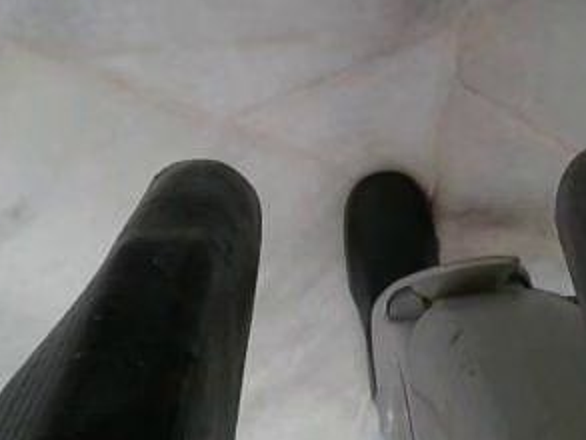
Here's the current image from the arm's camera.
Operator: Find the real distance, not the image one, between the spot at 195,257 and the spot at 107,59.
Robot: 578 millimetres
Operator: Distance of the spot at 485,21 from the lens?
Robot: 601 millimetres
Operator: Tell me if the spot at 15,181 is nearer to the camera than 1000 millimetres. Write 1 for yes and 0 for no.
Robot: 1
Operator: farther from camera: the spot at 297,299 than the spot at 581,229? Write 1 for yes and 0 for no.
Robot: 1
